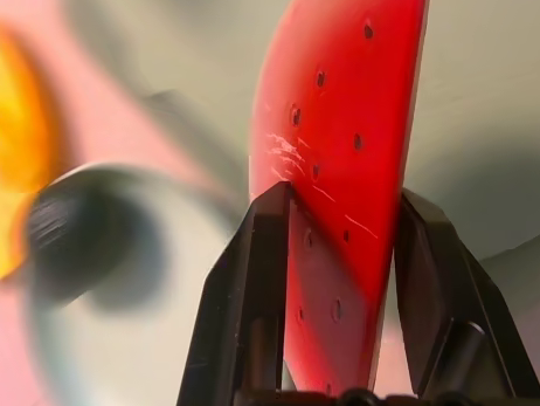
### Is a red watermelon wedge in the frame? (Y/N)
Y.

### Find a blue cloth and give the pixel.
I can't tell, because I don't see any blue cloth.

